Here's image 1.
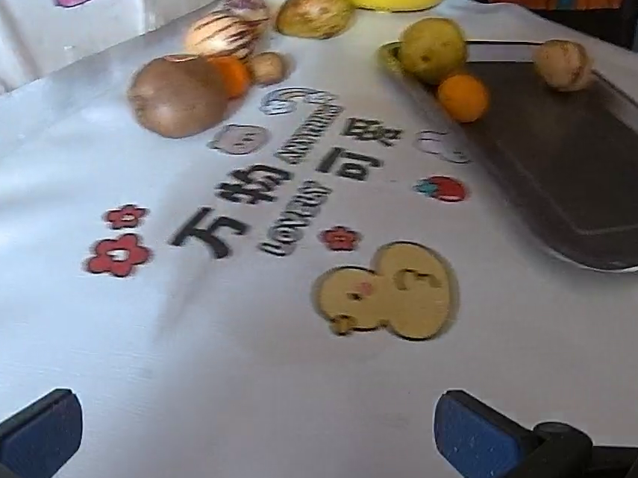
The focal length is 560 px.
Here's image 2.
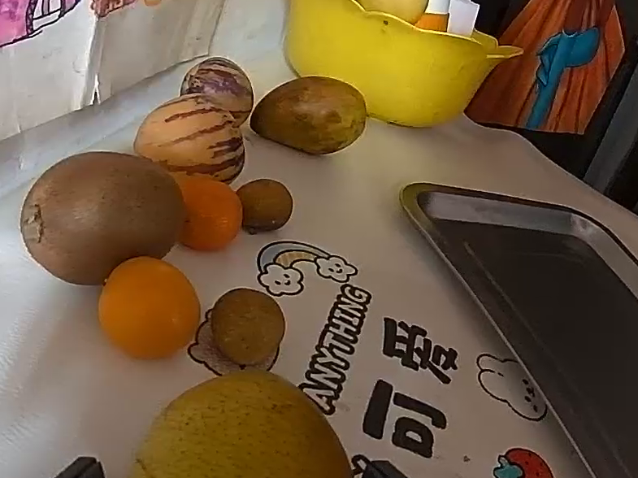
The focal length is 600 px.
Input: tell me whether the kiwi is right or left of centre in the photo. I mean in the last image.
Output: Left
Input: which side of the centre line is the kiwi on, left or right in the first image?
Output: Left
